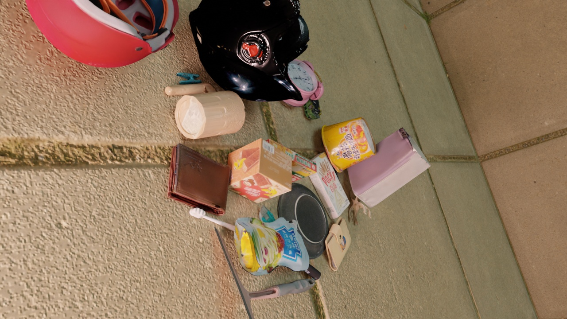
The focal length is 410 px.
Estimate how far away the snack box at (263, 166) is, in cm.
79.4
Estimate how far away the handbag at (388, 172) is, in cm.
110.3
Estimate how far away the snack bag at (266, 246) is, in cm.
77.1
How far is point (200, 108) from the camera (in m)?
0.716
